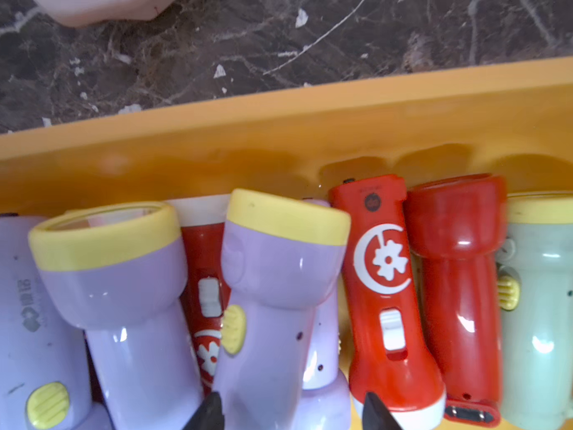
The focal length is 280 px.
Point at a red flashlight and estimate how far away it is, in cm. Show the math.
Pixel: (456, 222)
Endpoints: (454, 178), (458, 421)
Size in the image = √((458 − 454)² + (421 − 178)²) = 243 px
Real size ≈ 11.7 cm
Depth = focal length × real size ÷ size in the image = 280 × 11.7 ÷ 243 = 13.5 cm
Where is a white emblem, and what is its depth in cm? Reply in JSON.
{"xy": [387, 258], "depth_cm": 13.3}
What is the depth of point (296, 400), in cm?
10.9
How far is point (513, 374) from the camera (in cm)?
14.9
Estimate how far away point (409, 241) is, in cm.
14.3
